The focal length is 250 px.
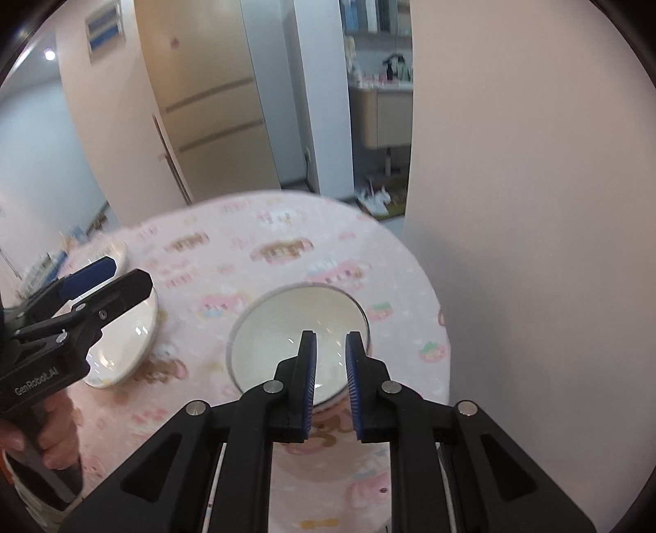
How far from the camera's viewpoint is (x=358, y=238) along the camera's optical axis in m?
0.393

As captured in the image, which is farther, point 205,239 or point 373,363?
point 205,239

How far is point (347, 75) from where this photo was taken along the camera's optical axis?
1.091 m

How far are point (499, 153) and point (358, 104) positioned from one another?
4.385 ft

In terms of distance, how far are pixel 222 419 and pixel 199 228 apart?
483 millimetres

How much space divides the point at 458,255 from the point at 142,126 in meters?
1.922

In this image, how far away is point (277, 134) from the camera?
163.3 cm

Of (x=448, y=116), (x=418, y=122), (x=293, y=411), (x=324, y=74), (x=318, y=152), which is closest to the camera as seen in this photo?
(x=293, y=411)

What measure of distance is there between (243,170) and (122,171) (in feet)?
3.563

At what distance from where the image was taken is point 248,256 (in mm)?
391

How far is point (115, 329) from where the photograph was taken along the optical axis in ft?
1.019

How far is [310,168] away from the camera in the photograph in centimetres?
163.1

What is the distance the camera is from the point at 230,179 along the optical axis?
1272mm

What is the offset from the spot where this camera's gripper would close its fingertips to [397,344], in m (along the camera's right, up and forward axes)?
(0.078, -0.042, 0.137)

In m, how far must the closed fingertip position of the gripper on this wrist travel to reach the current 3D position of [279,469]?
0.168

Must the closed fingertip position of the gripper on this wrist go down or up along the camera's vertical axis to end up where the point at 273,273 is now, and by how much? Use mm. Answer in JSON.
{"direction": "up", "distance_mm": 37}

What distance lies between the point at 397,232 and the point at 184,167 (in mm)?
1303

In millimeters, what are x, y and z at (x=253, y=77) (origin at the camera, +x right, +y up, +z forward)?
(-357, 953, 907)

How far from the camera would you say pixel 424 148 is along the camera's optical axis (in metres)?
0.421

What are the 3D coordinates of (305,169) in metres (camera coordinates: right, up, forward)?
(-0.170, 0.837, 1.897)

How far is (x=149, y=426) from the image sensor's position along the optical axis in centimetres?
20.9

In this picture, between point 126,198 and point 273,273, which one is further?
point 126,198

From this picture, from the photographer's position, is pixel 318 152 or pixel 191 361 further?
pixel 318 152

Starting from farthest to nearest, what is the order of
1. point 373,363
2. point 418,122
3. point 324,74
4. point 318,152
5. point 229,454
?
point 318,152 > point 324,74 > point 418,122 > point 373,363 > point 229,454

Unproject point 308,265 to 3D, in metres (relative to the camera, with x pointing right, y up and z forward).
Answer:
(-0.026, 0.012, 0.363)

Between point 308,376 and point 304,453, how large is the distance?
173 mm

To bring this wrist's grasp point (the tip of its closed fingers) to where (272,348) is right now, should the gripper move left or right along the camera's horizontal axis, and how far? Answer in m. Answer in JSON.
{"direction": "left", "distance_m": 0.036}
